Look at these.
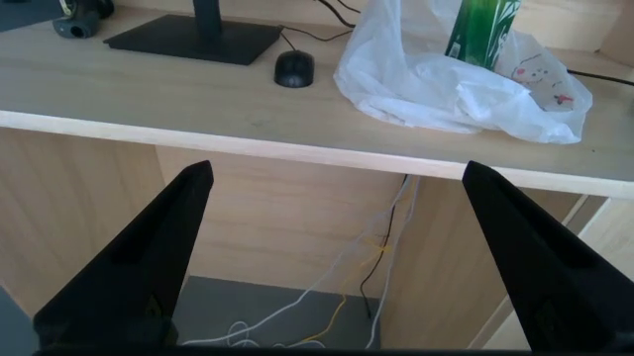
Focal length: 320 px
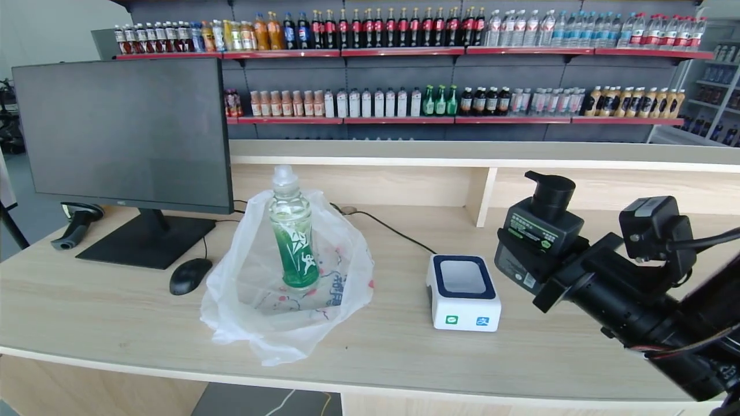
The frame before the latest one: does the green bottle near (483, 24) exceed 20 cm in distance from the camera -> yes
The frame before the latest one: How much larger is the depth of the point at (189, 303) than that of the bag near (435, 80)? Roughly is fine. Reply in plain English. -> Behind the bag near (435, 80), at a greater camera distance, sits the point at (189, 303), by 83 cm.
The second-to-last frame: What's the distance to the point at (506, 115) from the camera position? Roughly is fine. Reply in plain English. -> The point at (506, 115) is at a depth of 28 cm.
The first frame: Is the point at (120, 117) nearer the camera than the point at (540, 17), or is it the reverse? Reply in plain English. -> Between the point at (120, 117) and the point at (540, 17), the one more in the foreground is the point at (120, 117).
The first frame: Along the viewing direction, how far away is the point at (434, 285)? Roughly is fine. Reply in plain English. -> The distance from the camera to the point at (434, 285) is 66 cm.
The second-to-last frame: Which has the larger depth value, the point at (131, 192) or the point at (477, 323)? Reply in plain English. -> Ranking the point at (131, 192) and the point at (477, 323) by depth, the farther comes out as the point at (131, 192).
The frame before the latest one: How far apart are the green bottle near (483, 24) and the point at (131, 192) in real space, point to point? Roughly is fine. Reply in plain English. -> The point at (131, 192) lies at a distance from the green bottle near (483, 24) of about 81 cm.
